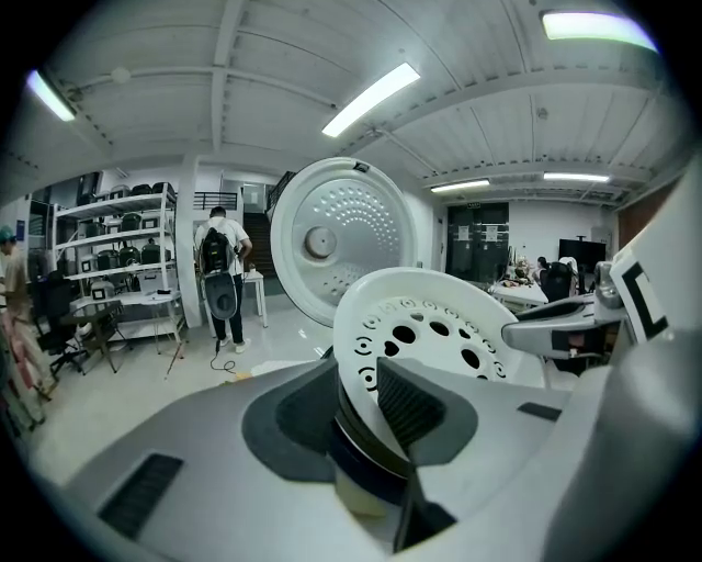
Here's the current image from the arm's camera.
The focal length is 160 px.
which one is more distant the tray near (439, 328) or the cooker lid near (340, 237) The cooker lid.
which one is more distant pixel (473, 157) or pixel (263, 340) Pixel (473, 157).
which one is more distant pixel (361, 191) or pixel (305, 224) Pixel (361, 191).
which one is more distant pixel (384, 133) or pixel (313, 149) Pixel (313, 149).
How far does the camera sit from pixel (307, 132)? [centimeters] 189 cm.
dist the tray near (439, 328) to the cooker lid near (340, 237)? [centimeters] 18 cm.
